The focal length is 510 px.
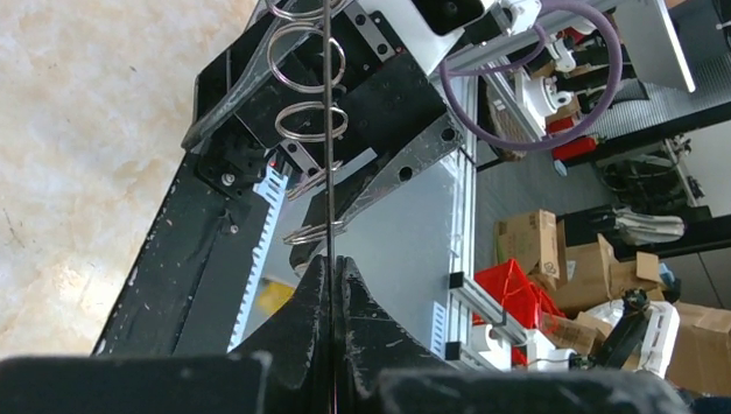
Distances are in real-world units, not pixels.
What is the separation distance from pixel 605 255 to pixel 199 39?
3.048 meters

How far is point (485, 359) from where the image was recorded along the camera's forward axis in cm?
87.6

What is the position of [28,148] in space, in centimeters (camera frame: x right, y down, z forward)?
(-26.6, -4.6, 37.7)

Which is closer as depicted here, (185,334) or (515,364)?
(185,334)

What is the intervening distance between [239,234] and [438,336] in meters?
0.407

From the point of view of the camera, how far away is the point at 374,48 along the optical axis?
27.7cm

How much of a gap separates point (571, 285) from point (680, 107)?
2017 millimetres

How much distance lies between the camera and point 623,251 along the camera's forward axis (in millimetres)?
3756

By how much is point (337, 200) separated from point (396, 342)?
0.637 ft

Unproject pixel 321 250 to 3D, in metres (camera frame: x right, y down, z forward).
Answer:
(-0.022, 0.021, 0.248)

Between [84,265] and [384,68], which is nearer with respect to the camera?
[384,68]

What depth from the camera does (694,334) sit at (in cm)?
256.3

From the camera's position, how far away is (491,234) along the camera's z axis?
10.002ft

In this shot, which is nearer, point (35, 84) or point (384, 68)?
point (384, 68)

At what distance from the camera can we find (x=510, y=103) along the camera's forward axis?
136.6 centimetres

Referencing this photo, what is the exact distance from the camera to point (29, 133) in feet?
1.250

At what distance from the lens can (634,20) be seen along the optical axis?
94.6 cm

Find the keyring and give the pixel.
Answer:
(307, 56)
